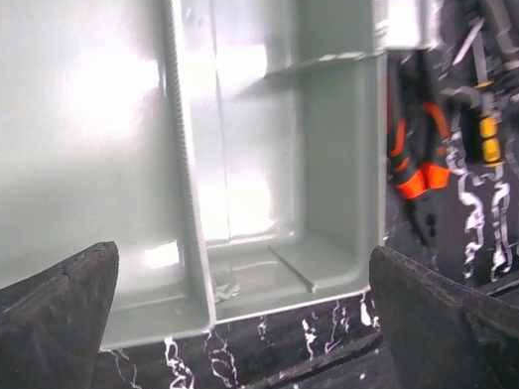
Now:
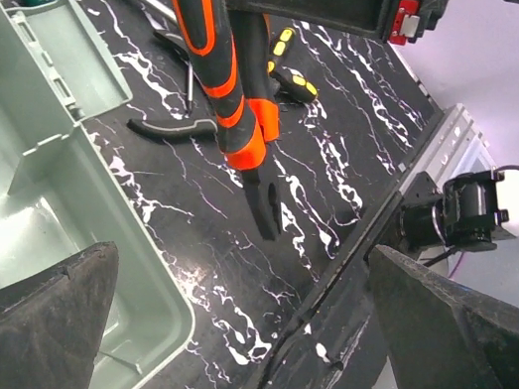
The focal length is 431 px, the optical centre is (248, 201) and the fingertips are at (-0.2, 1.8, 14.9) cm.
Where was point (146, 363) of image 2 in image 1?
[318, 287]
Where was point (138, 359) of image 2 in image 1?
[315, 280]
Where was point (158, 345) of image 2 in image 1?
[331, 277]
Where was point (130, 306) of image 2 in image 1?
[309, 223]
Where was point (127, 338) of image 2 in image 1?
[300, 251]
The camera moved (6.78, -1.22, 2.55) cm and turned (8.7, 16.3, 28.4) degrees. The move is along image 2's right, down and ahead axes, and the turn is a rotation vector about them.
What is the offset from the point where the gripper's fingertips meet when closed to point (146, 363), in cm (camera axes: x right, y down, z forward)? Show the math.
Same point in image 1: (318, 287)
Lens distortion: small
Without the rotation = (318, 287) rotated by (-8.7, -16.3, -28.4) degrees = (249, 338)
Parallax in x = 249 - 146 = 103 px
Pixels from centre = 249 - 248 = 1 px
Depth = (focal length × move right - pixels from centre × move ahead) / parallax = (431 × 6.78 - 1 × 2.55) / 103 = (2922.18 - 2.55) / 103 = 2919.63 / 103 = 28.3 cm
Right of the camera = (x - centre x) × depth / focal length = (146 - 248) × 28.3 / 431 = -6.7 cm
Down from the camera = (y - centre y) × depth / focal length = (363 - 201) × 28.3 / 431 = 10.6 cm
Offset = (right, down, depth) - fingertips = (-6.7, 10.6, 28.3) - (-0.2, 1.8, 14.9) = (-6.5, 8.8, 13.4) cm
If I closed now, would that point be between the fingertips? no
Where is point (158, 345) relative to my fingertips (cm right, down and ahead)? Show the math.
Same point in image 1: (331, 277)
Lens distortion: small
Without the rotation = (331, 277) rotated by (-8.7, -16.3, -28.4) degrees = (255, 322)
Parallax in x = 255 - 158 = 97 px
Pixels from centre = 255 - 248 = 7 px
Depth = (focal length × move right - pixels from centre × move ahead) / parallax = (431 × 6.78 - 7 × 2.55) / 97 = (2922.18 - 17.85) / 97 = 2904.33 / 97 = 29.9 cm
Right of the camera = (x - centre x) × depth / focal length = (158 - 248) × 29.9 / 431 = -6.2 cm
Down from the camera = (y - centre y) × depth / focal length = (345 - 201) × 29.9 / 431 = 10.0 cm
Offset = (right, down, depth) - fingertips = (-6.2, 10.0, 29.9) - (-0.2, 1.8, 14.9) = (-6.0, 8.2, 15.0) cm
If I closed now, would that point be between the fingertips? no
